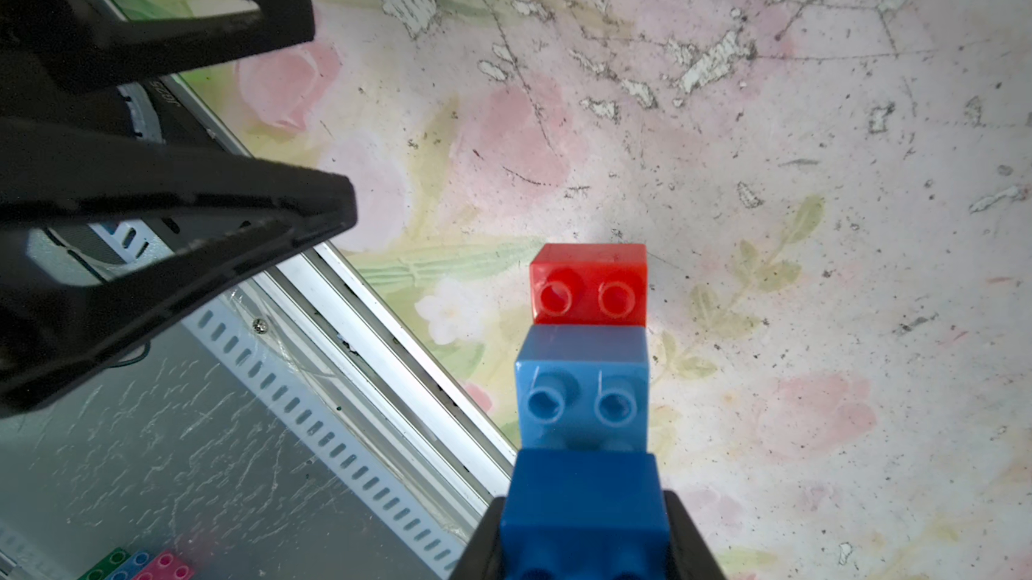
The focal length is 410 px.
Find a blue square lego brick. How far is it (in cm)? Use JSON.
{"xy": [580, 367], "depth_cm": 9.5}
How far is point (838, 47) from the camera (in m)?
0.18
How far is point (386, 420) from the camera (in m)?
0.28
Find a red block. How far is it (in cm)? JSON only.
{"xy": [589, 281], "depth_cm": 11.1}
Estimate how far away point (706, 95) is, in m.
0.19
